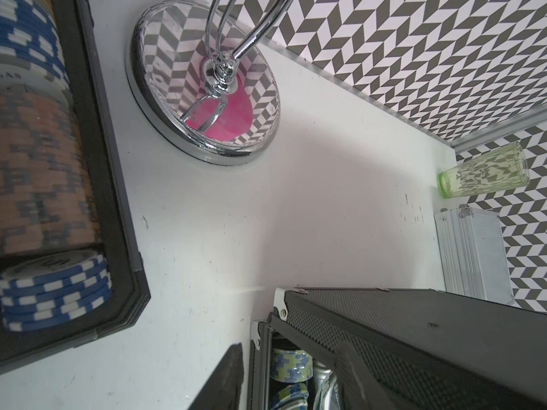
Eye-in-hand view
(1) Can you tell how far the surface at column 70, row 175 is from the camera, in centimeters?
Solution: Approx. 11.6 centimeters.
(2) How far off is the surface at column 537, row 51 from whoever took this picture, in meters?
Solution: Approx. 0.421 meters.
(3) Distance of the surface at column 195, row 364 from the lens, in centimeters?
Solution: Approx. 18.6 centimeters.
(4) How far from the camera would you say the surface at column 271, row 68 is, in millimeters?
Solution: Approx. 329 millimeters.
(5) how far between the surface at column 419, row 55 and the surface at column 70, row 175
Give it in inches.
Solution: Approx. 19.5 inches.
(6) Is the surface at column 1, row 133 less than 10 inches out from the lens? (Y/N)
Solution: Y.
